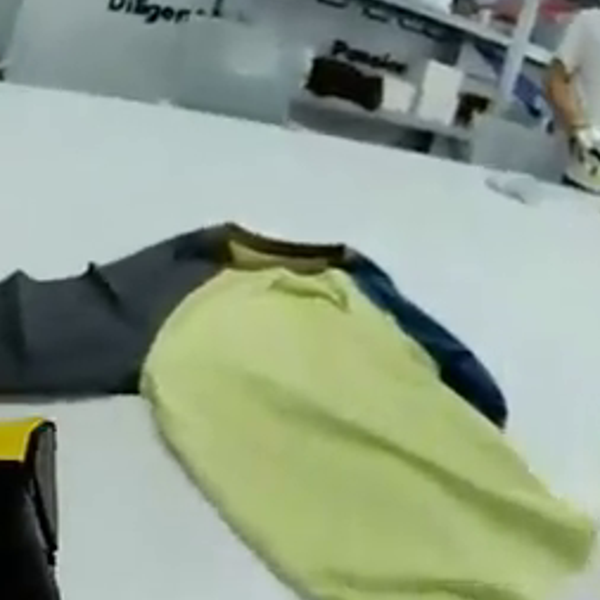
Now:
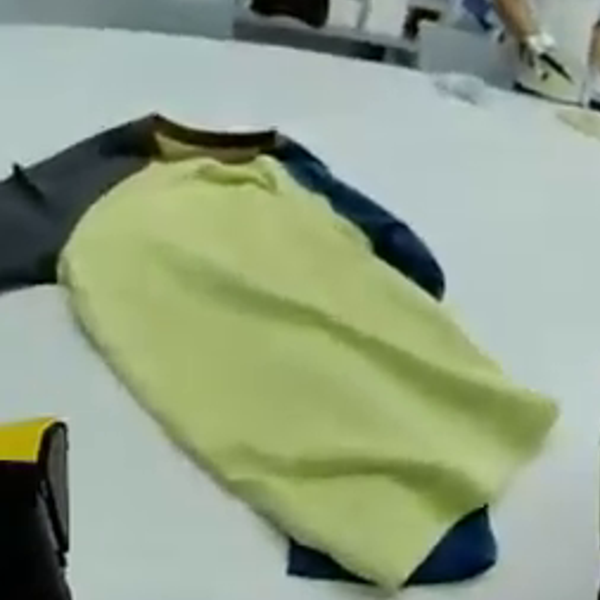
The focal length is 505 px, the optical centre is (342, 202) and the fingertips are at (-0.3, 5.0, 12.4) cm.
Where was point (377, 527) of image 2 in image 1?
out of view
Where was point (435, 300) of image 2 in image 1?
[497, 428]
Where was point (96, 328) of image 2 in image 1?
[178, 442]
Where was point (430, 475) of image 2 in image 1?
[488, 593]
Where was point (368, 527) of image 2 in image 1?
out of view
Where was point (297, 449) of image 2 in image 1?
[373, 569]
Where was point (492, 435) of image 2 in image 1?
[542, 554]
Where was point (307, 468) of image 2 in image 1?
[381, 586]
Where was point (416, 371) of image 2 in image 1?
[478, 497]
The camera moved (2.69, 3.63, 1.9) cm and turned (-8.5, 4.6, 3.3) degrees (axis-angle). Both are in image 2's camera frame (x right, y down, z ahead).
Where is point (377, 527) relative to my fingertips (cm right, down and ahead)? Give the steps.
Same point in image 1: out of view, so can't triangulate
Estimated depth ~ 17.5 cm
Right of the camera ~ 1.4 cm
Down from the camera ~ 13.3 cm
From the fingertips = (right, down, depth) - fingertips = (1.4, 13.3, 17.5) - (-0.3, 5.0, 12.4) = (1.7, 8.3, 5.1) cm
Would the fingertips close on that exact spot? no
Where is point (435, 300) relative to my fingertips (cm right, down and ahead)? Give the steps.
Same point in image 1: (497, 428)
Lens distortion: too large to triangulate
Estimated depth ~ 31.0 cm
Right of the camera = (x - centre x) * depth / focal length = (435 - 342) * 31.0 / 505 = 5.7 cm
Down from the camera = (y - centre y) * depth / focal length = (300 - 202) * 31.0 / 505 = 6.0 cm
From the fingertips = (right, down, depth) - fingertips = (5.7, 6.0, 31.0) - (-0.3, 5.0, 12.4) = (6.0, 1.0, 18.6) cm
Would the fingertips close on that exact spot? no
